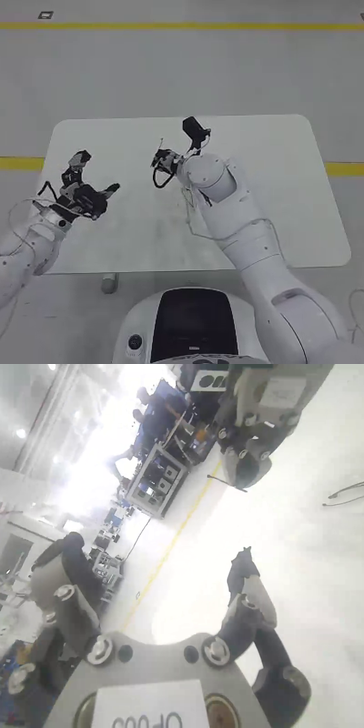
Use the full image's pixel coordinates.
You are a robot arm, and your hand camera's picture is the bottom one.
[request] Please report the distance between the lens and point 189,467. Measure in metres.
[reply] approx. 3.25 m
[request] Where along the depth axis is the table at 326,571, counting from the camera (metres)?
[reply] approx. 0.27 m
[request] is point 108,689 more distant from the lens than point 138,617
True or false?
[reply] false
